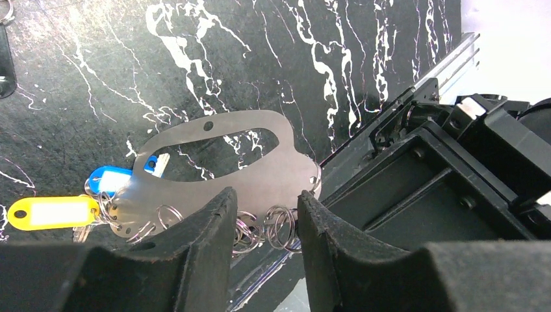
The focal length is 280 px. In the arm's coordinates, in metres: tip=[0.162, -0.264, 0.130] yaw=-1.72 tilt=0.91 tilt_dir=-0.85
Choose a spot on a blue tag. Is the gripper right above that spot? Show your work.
Blue tag: at (110, 177)
Going straight down, the gripper lands at: (248, 184)
Gap right in the picture ≈ -0.055 m
Gap up in the picture ≈ -0.008 m, after correcting for the viewing angle (in raw pixels, the point is above the landing spot)
Picture right, in the arm's axes = (cos(yaw), sin(yaw)) = (cos(-1.72), sin(-1.72)) = (-0.149, -0.989)
Picture up, in the arm's axes = (-sin(yaw), cos(yaw)) = (0.989, -0.149)
Move = gap right × picture right + gap up × picture up = -0.055 × (-0.149, -0.989) + (-0.008) × (0.989, -0.149) = (0.000, 0.056) m
Goal = tip + move = (0.162, -0.264) + (0.000, 0.056) = (0.162, -0.208) m
Distance to move = √(0.000² + 0.056²) = 0.056 m
Lined up (within 0.02 m)? 0.056 ≥ 0.02, so no
